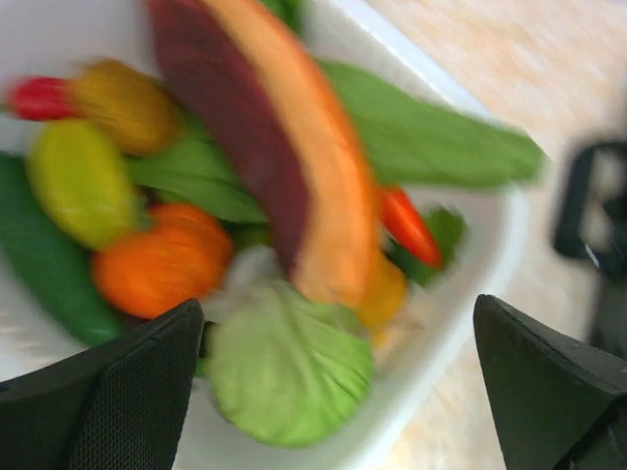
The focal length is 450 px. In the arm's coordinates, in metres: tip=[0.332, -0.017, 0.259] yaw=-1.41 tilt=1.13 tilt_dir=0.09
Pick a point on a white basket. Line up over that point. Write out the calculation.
White basket: pixel (454, 321)
Spot straight below the gripper: (312, 329)
Offset right in the picture ≈ 0.082 m
Offset up in the picture ≈ 0.005 m
Picture right, in the arm's axes = (cos(yaw), sin(yaw)) = (cos(-1.41), sin(-1.41)) = (0.160, -0.987)
Picture up, in the arm's axes = (-sin(yaw), cos(yaw)) = (0.987, 0.160)
Move = offset right * picture right + offset up * picture up = 0.082 * (0.160, -0.987) + 0.005 * (0.987, 0.160) = (0.018, -0.080) m
Goal = tip + move = (0.332, -0.017) + (0.018, -0.080) = (0.350, -0.097) m
Length of the move = sqrt(0.018^2 + (-0.080)^2) = 0.082 m
Lined up already (within 0.02 m)? 0.082 >= 0.02, so no
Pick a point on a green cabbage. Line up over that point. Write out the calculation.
Green cabbage: pixel (288, 363)
Spot straight below the gripper: (312, 329)
Offset right in the picture ≈ -0.012 m
Offset up in the picture ≈ -0.018 m
Picture right, in the arm's axes = (cos(yaw), sin(yaw)) = (cos(-1.41), sin(-1.41)) = (0.160, -0.987)
Picture up, in the arm's axes = (-sin(yaw), cos(yaw)) = (0.987, 0.160)
Move = offset right * picture right + offset up * picture up = -0.012 * (0.160, -0.987) + (-0.018) * (0.987, 0.160) = (-0.020, 0.009) m
Goal = tip + move = (0.332, -0.017) + (-0.020, 0.009) = (0.312, -0.008) m
Length of the move = sqrt((-0.020)^2 + 0.009^2) = 0.022 m
Lined up already (within 0.02 m)? 0.022 >= 0.02, so no
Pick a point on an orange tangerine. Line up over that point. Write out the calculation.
Orange tangerine: pixel (160, 263)
Spot straight below the gripper: (312, 329)
Offset right in the picture ≈ -0.085 m
Offset up in the picture ≈ 0.036 m
Picture right, in the arm's axes = (cos(yaw), sin(yaw)) = (cos(-1.41), sin(-1.41)) = (0.160, -0.987)
Picture up, in the arm's axes = (-sin(yaw), cos(yaw)) = (0.987, 0.160)
Move = offset right * picture right + offset up * picture up = -0.085 * (0.160, -0.987) + 0.036 * (0.987, 0.160) = (0.022, 0.090) m
Goal = tip + move = (0.332, -0.017) + (0.022, 0.090) = (0.354, 0.073) m
Length of the move = sqrt(0.022^2 + 0.090^2) = 0.093 m
Lined up already (within 0.02 m)? 0.093 >= 0.02, so no
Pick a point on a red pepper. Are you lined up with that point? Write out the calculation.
Red pepper: pixel (407, 222)
Spot straight below the gripper: (312, 329)
Offset right in the picture ≈ 0.066 m
Offset up in the picture ≈ 0.074 m
Picture right, in the arm's axes = (cos(yaw), sin(yaw)) = (cos(-1.41), sin(-1.41)) = (0.160, -0.987)
Picture up, in the arm's axes = (-sin(yaw), cos(yaw)) = (0.987, 0.160)
Move = offset right * picture right + offset up * picture up = 0.066 * (0.160, -0.987) + 0.074 * (0.987, 0.160) = (0.084, -0.053) m
Goal = tip + move = (0.332, -0.017) + (0.084, -0.053) = (0.416, -0.070) m
Length of the move = sqrt(0.084^2 + (-0.053)^2) = 0.099 m
Lined up (within 0.02 m)? 0.099 >= 0.02, so no
